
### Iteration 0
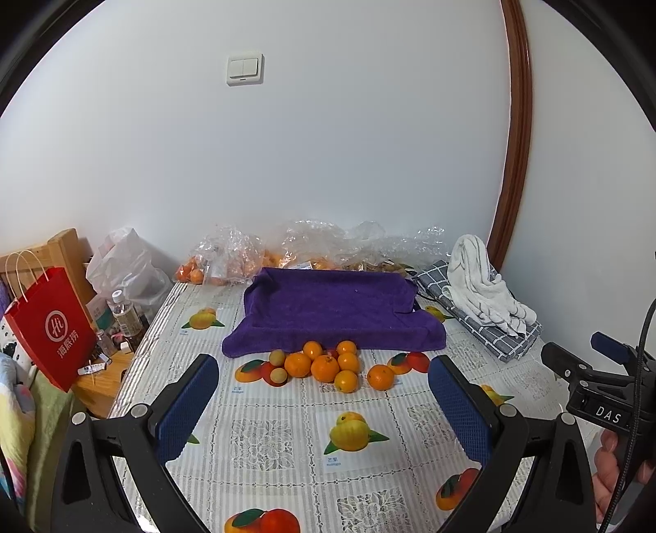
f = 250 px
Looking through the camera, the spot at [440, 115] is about 52.0 centimetres away.

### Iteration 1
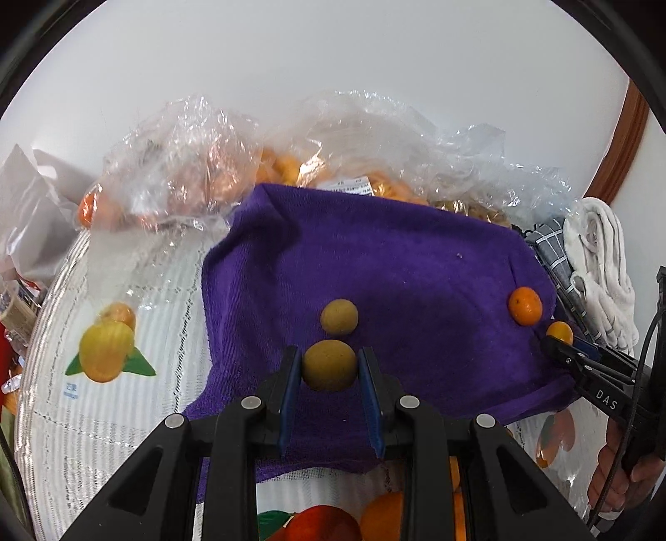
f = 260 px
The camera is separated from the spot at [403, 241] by 25.1 centimetres.

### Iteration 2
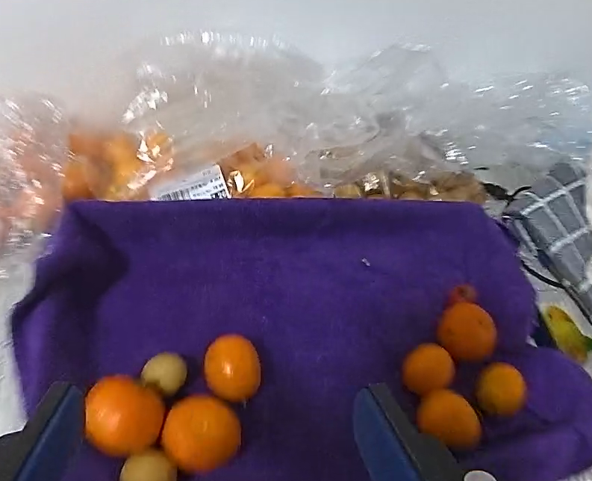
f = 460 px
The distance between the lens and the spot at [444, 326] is 29.4 centimetres.
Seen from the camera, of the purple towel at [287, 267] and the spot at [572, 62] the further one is the spot at [572, 62].
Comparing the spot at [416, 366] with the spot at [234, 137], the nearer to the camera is the spot at [416, 366].
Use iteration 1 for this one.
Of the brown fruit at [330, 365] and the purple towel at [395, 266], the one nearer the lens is the brown fruit.
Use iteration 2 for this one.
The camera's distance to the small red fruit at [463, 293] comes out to 32.2 centimetres.
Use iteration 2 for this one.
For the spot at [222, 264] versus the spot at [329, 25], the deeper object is the spot at [329, 25].
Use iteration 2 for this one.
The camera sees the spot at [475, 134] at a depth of 34.3 centimetres.
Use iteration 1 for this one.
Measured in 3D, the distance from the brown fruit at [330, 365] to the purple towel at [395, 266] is 14.1 centimetres.
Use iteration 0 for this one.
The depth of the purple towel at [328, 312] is 50.6 centimetres.
